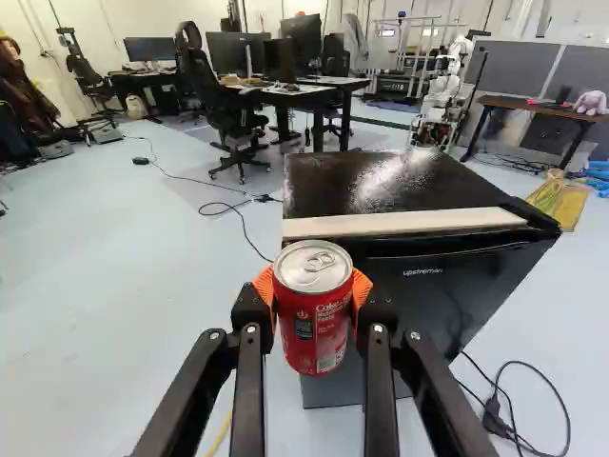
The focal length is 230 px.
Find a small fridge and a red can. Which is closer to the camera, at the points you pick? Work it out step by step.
Small fridge: at (463, 243), depth ≈ 39.1 cm
Red can: at (314, 268), depth ≈ 16.9 cm
Comparison: 16.9 < 39.1
Answer: red can
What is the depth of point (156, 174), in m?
2.432
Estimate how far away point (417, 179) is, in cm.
54.0
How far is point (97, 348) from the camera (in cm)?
99.8
